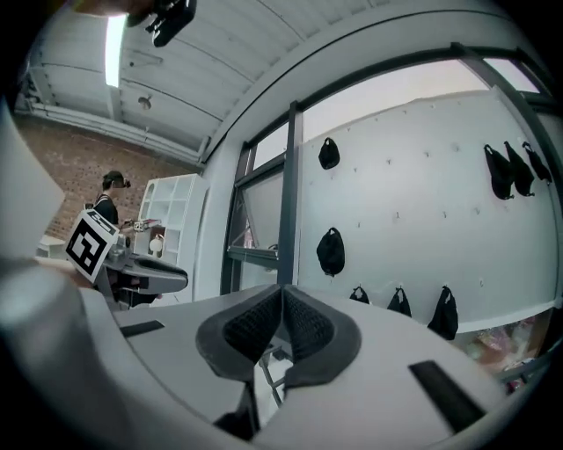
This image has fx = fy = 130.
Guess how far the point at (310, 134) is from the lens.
Roughly 1.008m from the viewpoint.
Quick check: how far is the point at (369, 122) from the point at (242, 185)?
roughly 1.361m
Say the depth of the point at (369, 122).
Approximately 0.642m.
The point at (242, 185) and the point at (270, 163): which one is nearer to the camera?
The nearer one is the point at (270, 163).
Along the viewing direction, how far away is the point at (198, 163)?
Depth: 2.107m.
